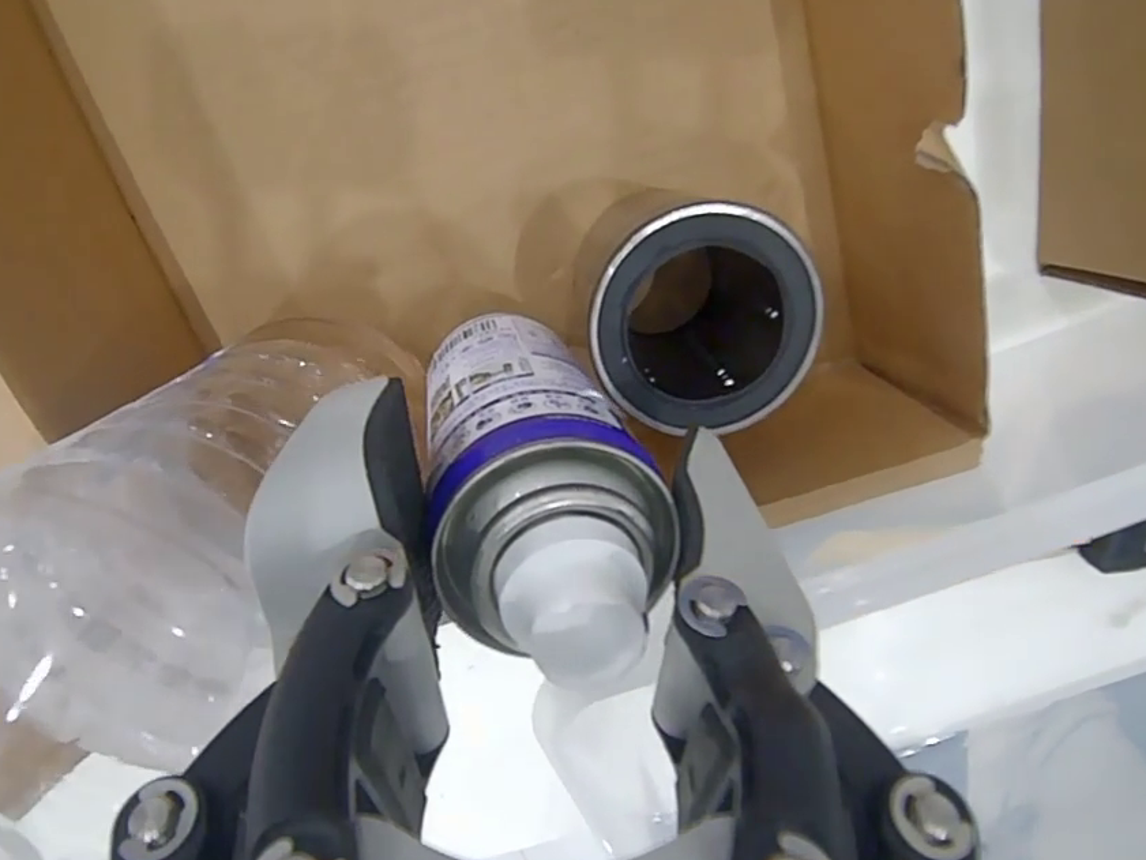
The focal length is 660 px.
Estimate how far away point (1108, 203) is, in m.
0.170
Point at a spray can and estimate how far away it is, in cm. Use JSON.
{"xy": [549, 514], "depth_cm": 10.6}
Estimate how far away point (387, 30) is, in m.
0.174
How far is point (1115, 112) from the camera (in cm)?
16.1
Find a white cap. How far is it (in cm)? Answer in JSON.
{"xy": [574, 584], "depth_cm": 9.9}
